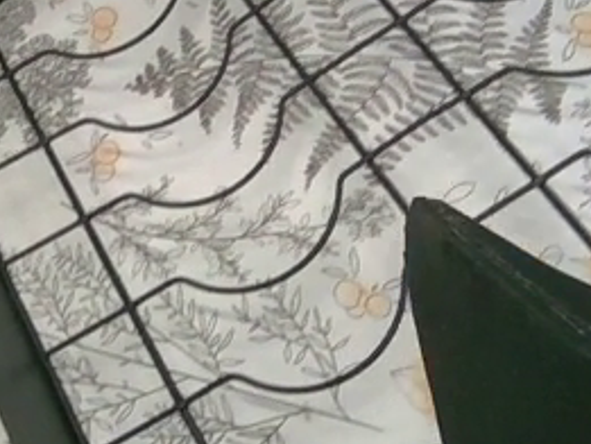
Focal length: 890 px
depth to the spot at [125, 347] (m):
0.308
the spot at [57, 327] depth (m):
0.314
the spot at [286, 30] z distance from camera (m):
0.334
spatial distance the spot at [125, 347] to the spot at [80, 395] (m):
0.022
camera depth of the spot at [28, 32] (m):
0.355
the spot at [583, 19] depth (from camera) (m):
0.315
